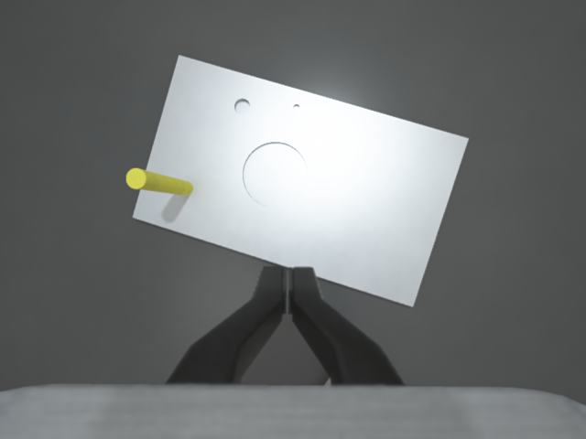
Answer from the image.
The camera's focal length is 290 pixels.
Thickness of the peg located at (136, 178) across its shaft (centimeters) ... 1 centimeter
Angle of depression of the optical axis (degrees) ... 86 deg
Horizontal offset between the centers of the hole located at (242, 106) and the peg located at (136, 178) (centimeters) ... 7 centimeters
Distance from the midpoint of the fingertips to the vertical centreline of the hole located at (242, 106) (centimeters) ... 10 centimeters
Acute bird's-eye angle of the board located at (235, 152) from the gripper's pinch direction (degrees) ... 16 deg
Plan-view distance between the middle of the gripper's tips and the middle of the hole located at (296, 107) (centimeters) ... 9 centimeters
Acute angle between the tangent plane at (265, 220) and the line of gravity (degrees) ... 90 deg
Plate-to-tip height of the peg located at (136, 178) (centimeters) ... 6 centimeters
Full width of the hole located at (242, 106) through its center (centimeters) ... 1 centimeter
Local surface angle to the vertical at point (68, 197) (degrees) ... 90 deg
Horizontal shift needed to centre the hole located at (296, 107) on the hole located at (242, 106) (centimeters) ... 4 centimeters
